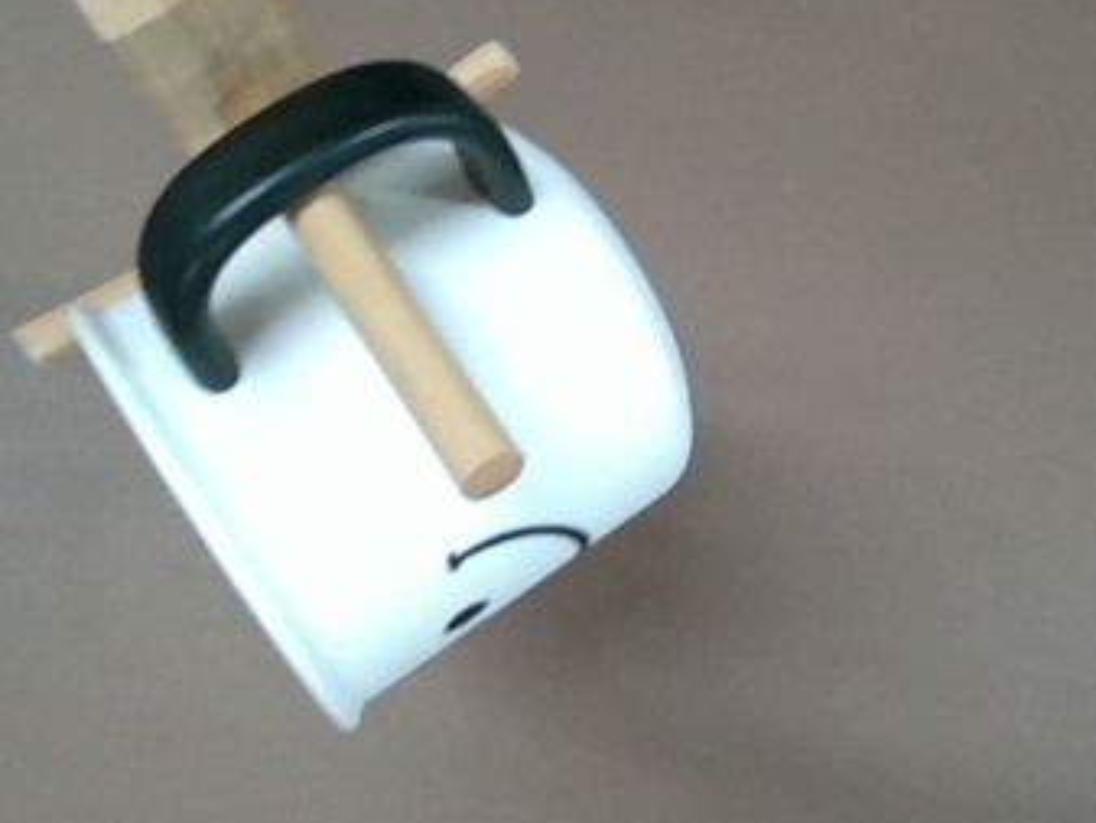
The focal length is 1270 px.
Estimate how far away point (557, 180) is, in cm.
22.4
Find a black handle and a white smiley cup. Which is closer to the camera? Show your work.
Black handle: at (359, 112), depth ≈ 18.4 cm
White smiley cup: at (235, 365), depth ≈ 20.5 cm
Depths: 18.4 < 20.5
Answer: black handle
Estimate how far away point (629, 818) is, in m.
0.485
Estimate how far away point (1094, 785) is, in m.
0.492
